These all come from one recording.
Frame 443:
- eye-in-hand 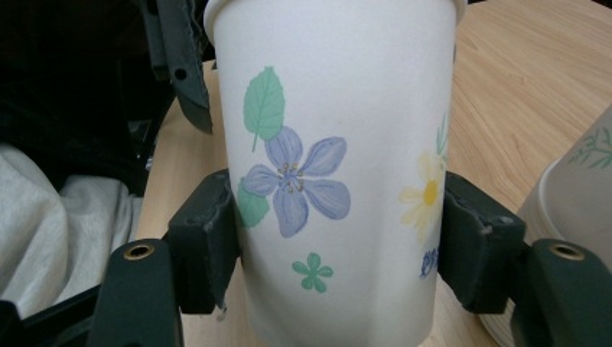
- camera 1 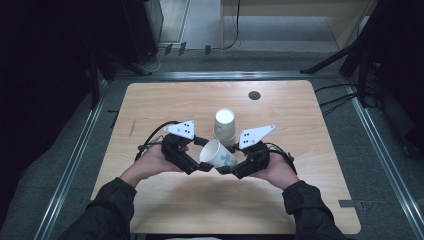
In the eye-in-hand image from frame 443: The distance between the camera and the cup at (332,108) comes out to 0.059 m.
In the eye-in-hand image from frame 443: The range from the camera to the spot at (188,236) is 0.064 m.
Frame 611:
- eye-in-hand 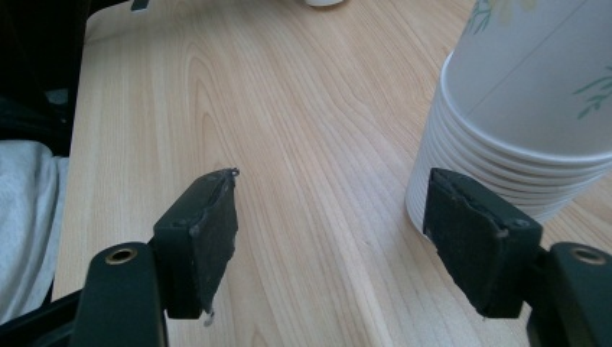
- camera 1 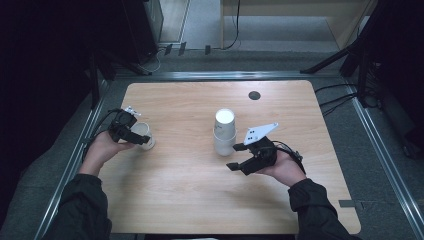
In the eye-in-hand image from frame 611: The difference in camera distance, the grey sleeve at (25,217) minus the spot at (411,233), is 0.037 m.
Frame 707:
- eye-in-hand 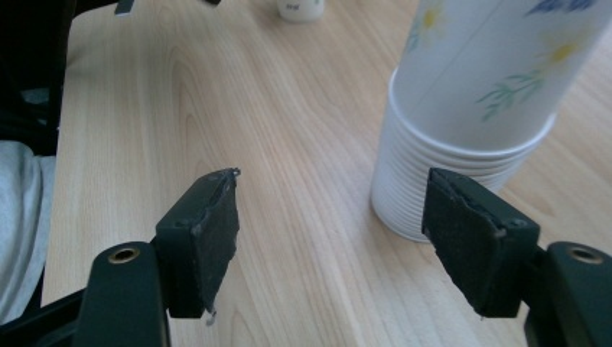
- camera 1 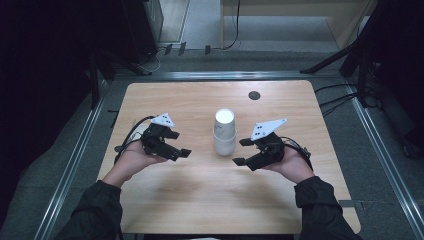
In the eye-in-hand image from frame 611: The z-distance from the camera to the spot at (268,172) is 0.238 m.
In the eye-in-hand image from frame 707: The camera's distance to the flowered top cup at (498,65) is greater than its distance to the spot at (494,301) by 0.030 m.
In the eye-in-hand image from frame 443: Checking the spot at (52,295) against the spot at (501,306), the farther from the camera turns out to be the spot at (52,295).
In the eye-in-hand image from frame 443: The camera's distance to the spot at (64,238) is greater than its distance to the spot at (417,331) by 0.156 m.
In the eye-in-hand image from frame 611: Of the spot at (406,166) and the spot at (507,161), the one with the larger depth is the spot at (406,166).
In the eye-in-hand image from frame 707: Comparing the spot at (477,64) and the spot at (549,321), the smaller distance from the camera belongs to the spot at (549,321).
